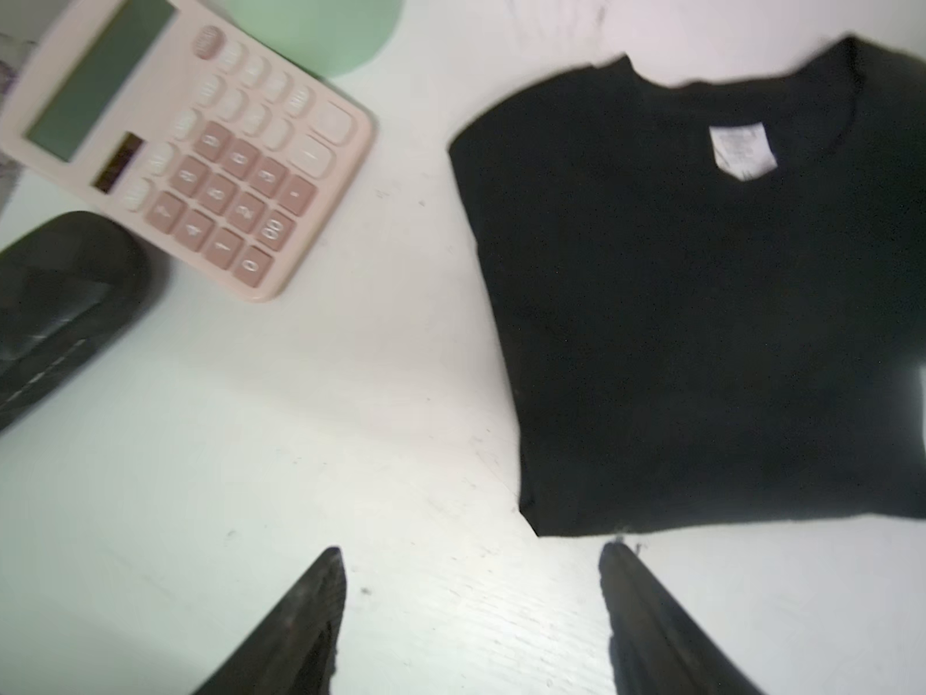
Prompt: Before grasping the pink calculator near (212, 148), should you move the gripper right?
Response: No.

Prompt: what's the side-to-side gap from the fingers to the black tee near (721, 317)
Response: That's 134 millimetres right.

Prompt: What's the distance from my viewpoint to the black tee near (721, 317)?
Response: Somewhere near 213 millimetres.

